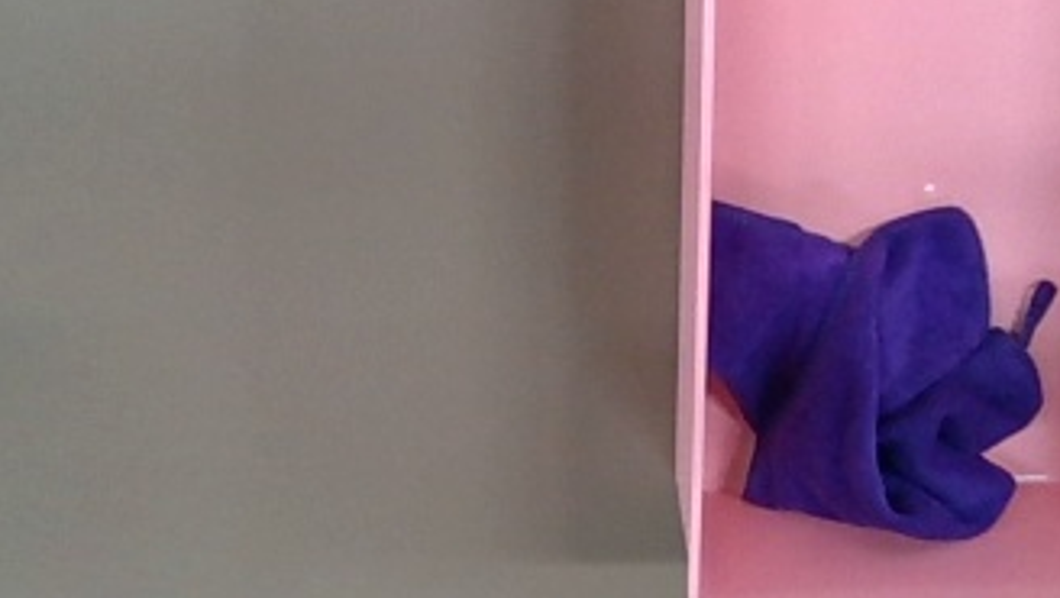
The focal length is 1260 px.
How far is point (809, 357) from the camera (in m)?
0.573
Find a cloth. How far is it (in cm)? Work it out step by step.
Location: (883, 370)
Opposite edges: (865, 527), (884, 224)
Span in pixels = √((884 - 865)² + (527 - 224)²) = 304 px
Actual span ≈ 13.7 cm
Depth = focal length × actual span / span in pixels = 1260 × 13.7 / 304 = 56.8 cm
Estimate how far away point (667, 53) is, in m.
0.559
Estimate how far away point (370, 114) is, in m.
0.567
